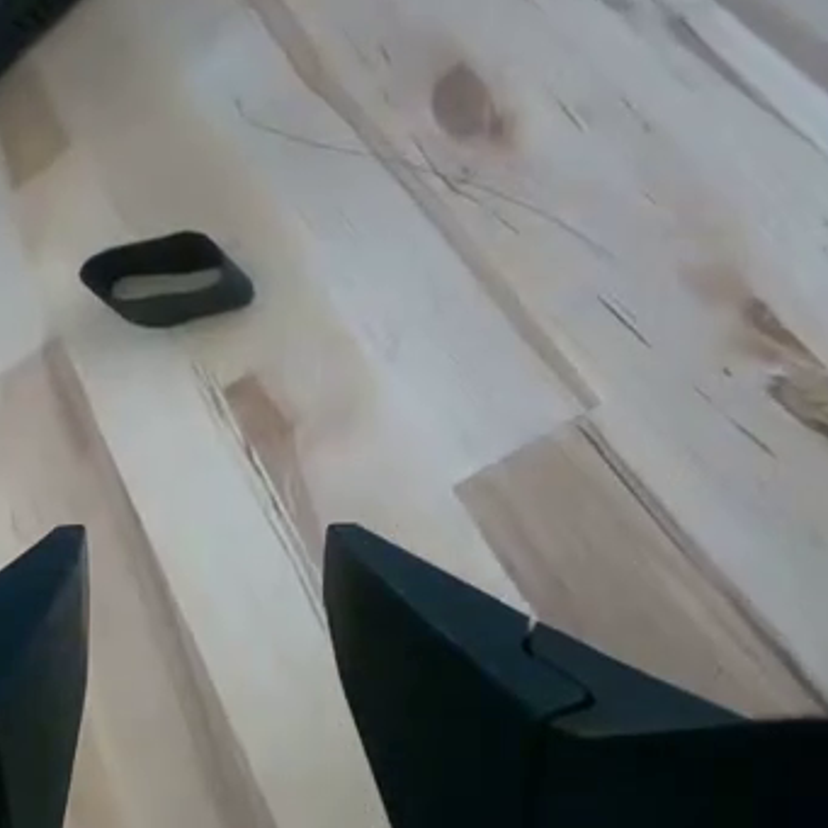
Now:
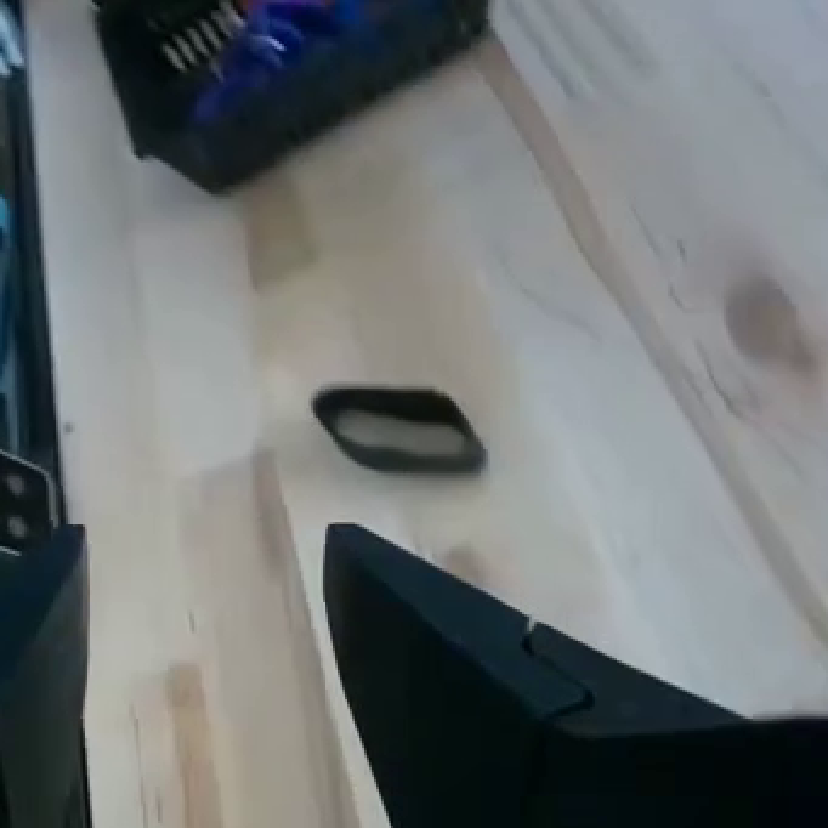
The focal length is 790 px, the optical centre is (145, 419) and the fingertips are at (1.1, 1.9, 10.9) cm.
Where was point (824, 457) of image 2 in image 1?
[528, 209]
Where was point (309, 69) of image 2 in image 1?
out of view
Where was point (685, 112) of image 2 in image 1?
out of view
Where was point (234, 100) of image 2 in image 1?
out of view
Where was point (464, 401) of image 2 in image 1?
[218, 236]
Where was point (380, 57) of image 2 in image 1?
out of view
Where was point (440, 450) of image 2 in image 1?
[204, 284]
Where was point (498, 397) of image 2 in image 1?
[251, 226]
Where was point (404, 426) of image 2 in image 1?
[174, 277]
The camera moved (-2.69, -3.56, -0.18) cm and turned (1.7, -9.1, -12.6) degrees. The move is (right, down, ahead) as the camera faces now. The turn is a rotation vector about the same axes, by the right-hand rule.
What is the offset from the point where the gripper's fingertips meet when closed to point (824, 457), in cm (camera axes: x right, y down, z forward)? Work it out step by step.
Match in image 1: (528, 209)
Lens distortion: small
Without the rotation = (528, 209) rotated by (-1.7, 9.1, 12.6) degrees = (733, 325)
Parallax in y = 325 − 457 = -132 px
Pixels from centre = 325 − 419 = -94 px
Depth = (focal length × move down − pixels from centre × move ahead) / parallax = (790 × (-3.56) − (-94) × (-0.18)) / (-132) = (-2812.4 − 16.92) / (-132) = -2829.32 / (-132) = 21.4 cm
Right of the camera ≈ 18.7 cm
Down from the camera ≈ 1.1 cm
Offset = (right, down, depth) − fingertips = (18.7, 1.1, 21.4) − (1.1, 1.9, 10.9) = (17.6, -0.8, 10.5) cm
Between the fingers? no
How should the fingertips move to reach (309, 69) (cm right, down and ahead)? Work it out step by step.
Match in image 1: out of view, so can't triangulate
Estimated depth ≈ 30.4 cm
Right of the camera ≈ 6.4 cm
Down from the camera ≈ -13.6 cm
Offset = (right, down, depth) − fingertips = (6.4, -13.6, 30.4) − (1.1, 1.9, 10.9) = (5.3, -15.5, 19.5) cm
Between the fingers? no
